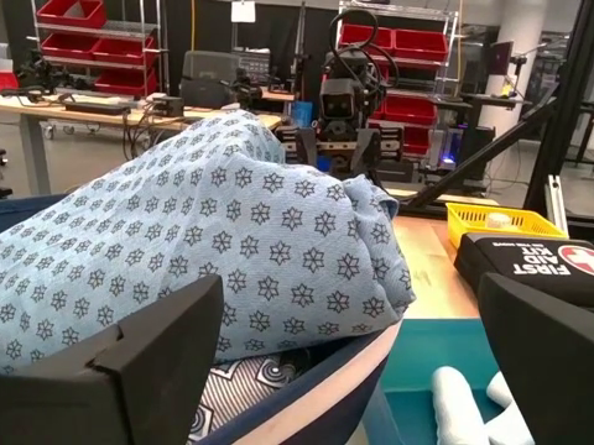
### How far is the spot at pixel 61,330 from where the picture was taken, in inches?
Looks like 7.6 in.

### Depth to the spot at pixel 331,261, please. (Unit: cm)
Close to 16.2 cm.

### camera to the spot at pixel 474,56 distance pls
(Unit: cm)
I'd estimate 388.9 cm.

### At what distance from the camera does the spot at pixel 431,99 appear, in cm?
Maybe 364.1 cm.

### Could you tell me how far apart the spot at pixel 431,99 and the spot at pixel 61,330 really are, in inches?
The distance is about 153.0 in.

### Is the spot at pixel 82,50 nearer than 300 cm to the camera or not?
No

